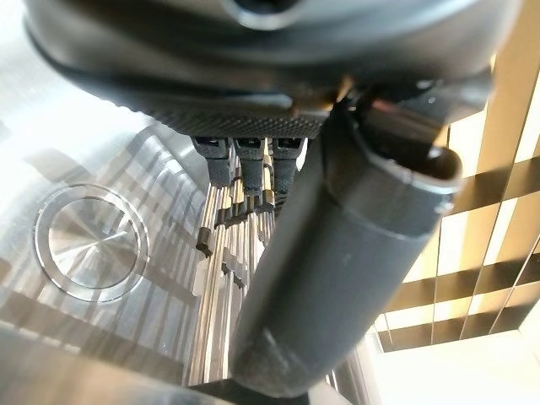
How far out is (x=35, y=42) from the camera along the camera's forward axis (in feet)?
0.157

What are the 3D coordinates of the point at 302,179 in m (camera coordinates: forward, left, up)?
(0.060, -0.005, 0.008)

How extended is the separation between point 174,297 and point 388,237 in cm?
34.5

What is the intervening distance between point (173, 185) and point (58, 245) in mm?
178

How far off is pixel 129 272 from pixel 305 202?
306 millimetres

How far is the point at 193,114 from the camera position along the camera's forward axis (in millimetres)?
64

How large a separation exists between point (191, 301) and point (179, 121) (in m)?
0.342

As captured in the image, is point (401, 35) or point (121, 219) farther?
point (121, 219)

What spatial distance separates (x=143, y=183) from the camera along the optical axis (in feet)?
1.160

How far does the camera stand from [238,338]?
0.249 feet

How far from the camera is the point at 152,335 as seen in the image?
0.968ft

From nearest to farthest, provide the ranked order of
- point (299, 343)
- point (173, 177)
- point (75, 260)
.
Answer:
point (299, 343) < point (75, 260) < point (173, 177)

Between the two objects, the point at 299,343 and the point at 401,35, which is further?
the point at 299,343

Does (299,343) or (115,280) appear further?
(115,280)

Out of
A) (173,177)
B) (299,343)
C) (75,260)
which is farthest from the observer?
(173,177)

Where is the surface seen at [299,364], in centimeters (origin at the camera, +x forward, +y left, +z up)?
(6.6, -0.5, -3.9)

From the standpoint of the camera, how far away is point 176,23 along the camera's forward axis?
1.66 inches

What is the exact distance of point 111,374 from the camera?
7.9 centimetres

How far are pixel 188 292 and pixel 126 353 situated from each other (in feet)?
0.349

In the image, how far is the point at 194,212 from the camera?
0.425 metres

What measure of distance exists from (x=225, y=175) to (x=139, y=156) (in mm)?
280

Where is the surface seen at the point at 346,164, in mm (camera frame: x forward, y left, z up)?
(50, -13, 10)

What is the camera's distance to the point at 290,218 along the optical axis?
6.1cm
